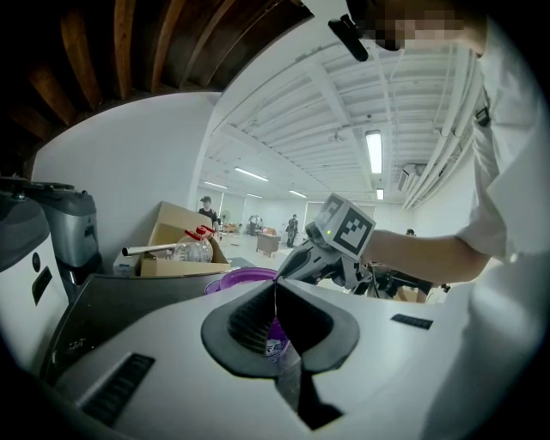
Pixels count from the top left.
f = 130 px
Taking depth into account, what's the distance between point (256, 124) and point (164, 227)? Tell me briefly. 2.02 meters
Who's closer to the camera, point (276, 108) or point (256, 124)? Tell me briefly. Should be point (276, 108).
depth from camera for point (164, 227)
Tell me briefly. Maybe 0.92 meters.
